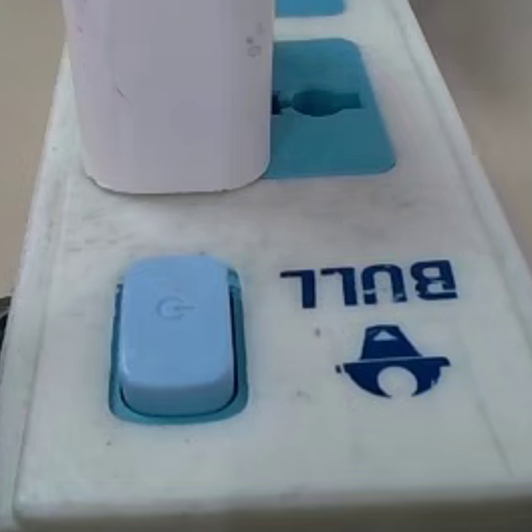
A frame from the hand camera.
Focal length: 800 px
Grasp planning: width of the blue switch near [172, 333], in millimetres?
12 millimetres
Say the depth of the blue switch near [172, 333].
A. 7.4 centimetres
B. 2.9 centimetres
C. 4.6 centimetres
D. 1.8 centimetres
A
